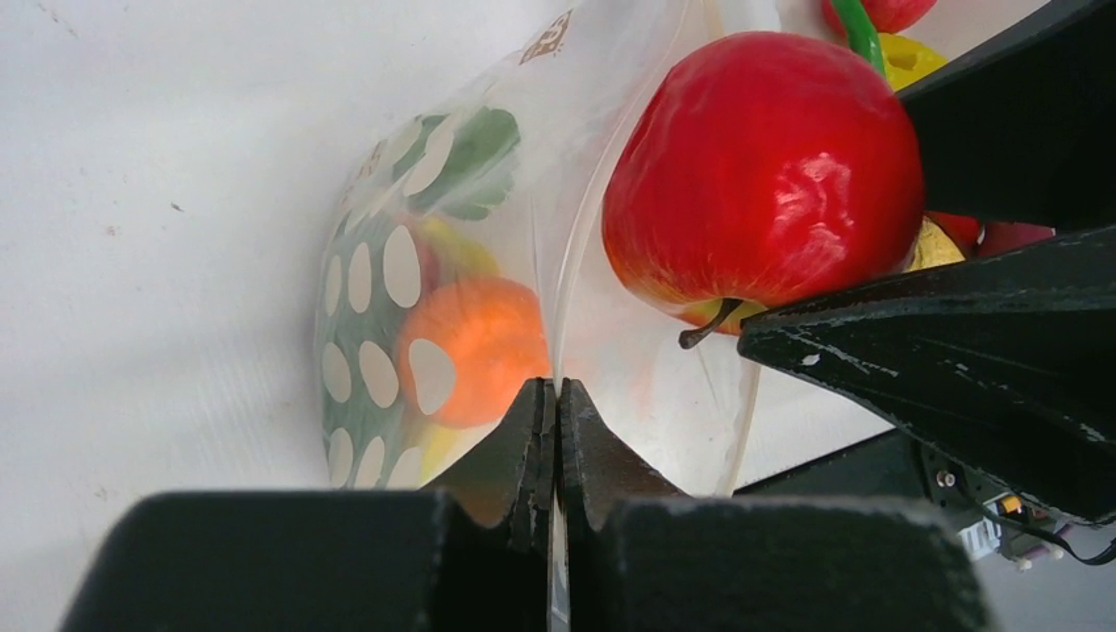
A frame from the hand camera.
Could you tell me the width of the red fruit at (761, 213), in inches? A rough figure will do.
3 inches

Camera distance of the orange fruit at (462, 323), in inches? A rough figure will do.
7 inches

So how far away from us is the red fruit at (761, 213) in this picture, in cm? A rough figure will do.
12 centimeters

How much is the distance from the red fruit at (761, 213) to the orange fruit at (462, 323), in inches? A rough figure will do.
4 inches

